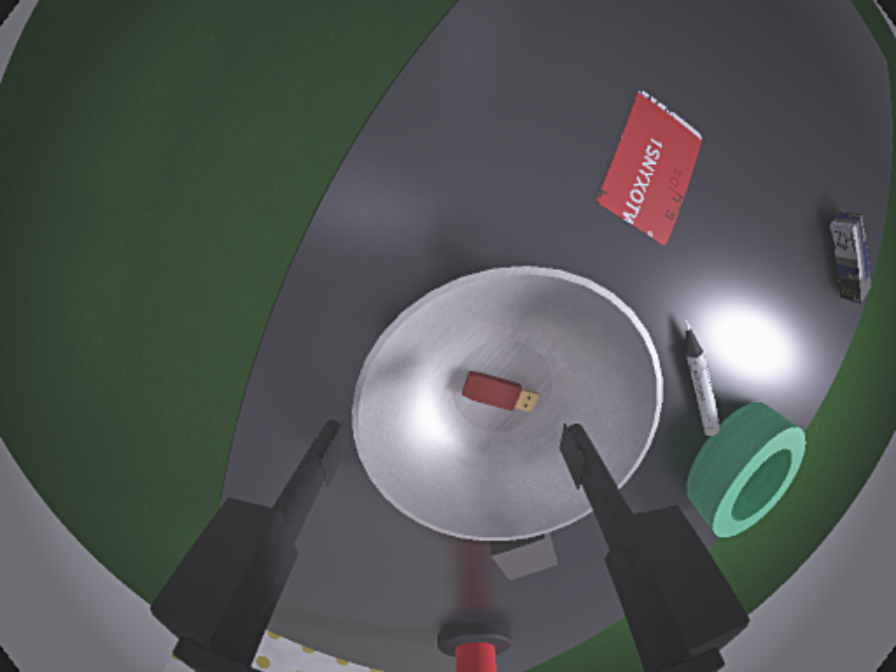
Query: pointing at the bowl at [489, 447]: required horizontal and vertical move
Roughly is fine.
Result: Right 22 millimetres, down 48 millimetres.
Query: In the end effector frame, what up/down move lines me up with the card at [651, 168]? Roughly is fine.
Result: Up 128 millimetres.
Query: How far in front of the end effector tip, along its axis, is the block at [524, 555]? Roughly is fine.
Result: 28 millimetres.
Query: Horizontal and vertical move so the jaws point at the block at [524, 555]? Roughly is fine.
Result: Right 49 millimetres, down 122 millimetres.
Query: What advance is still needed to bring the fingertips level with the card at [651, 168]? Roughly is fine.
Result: 67 millimetres.
